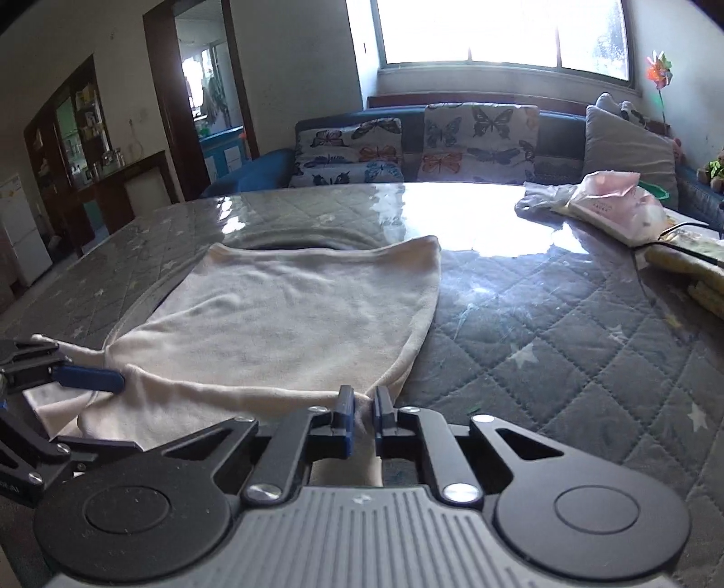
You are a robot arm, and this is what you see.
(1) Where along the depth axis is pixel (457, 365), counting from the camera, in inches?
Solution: 8.2 in
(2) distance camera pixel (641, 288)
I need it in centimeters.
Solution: 23.7 cm
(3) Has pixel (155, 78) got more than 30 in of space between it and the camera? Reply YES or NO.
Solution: YES
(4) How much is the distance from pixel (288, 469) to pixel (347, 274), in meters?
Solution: 0.259 m
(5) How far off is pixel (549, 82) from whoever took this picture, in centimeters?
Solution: 170.0 cm
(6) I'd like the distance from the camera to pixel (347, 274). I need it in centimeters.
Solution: 31.4 cm
